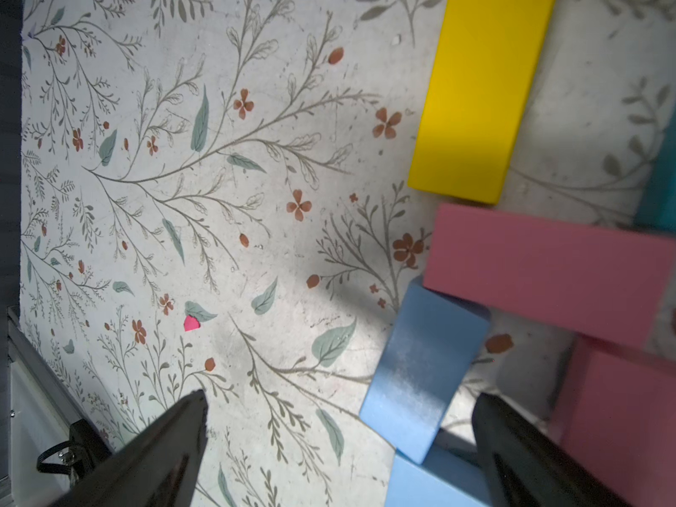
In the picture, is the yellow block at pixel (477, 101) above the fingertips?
yes
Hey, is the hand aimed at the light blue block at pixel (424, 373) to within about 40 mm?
yes
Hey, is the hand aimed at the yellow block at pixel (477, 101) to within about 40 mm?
no
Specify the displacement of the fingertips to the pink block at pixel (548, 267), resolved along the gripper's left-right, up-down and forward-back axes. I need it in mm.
right: 60 mm, up: 45 mm and forward: 11 mm
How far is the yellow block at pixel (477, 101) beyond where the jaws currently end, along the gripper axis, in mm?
~37 mm
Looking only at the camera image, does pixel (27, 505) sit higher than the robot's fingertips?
no
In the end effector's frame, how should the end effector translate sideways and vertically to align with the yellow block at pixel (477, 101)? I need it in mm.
right: 41 mm and up: 87 mm
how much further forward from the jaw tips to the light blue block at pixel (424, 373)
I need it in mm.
~12 mm
